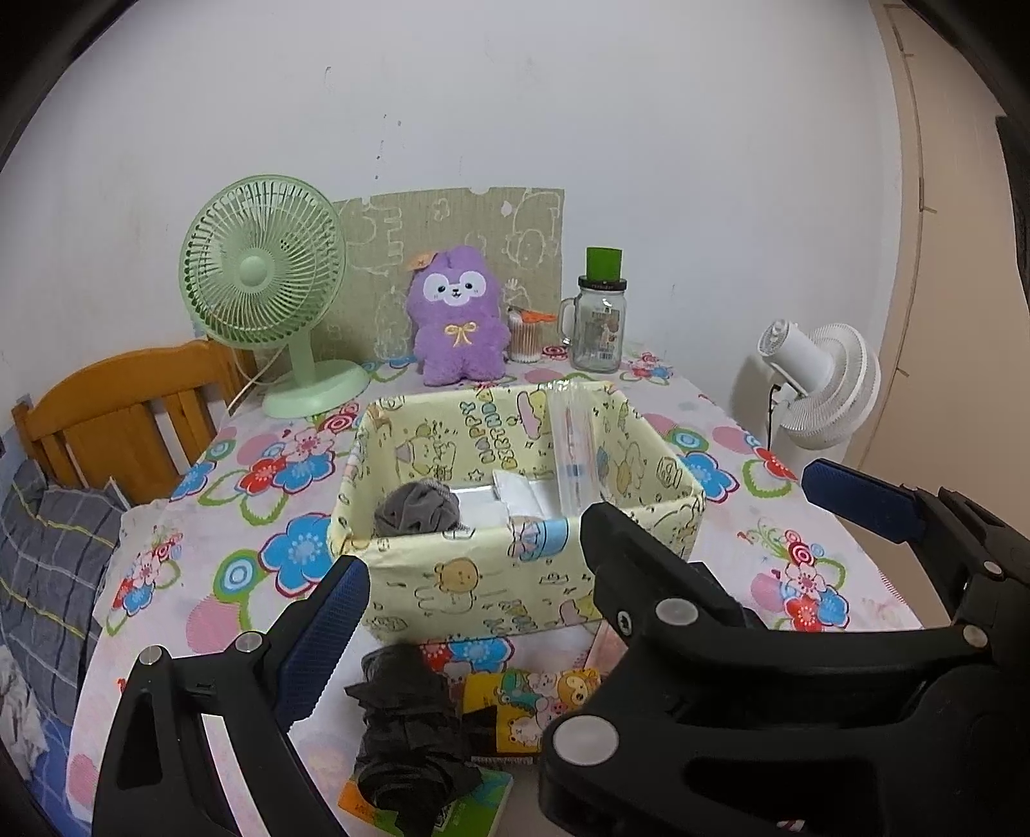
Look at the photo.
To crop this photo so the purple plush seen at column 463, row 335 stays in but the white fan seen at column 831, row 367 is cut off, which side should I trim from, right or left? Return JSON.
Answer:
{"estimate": "right"}
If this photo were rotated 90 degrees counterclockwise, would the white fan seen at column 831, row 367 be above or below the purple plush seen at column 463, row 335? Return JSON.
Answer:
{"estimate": "above"}
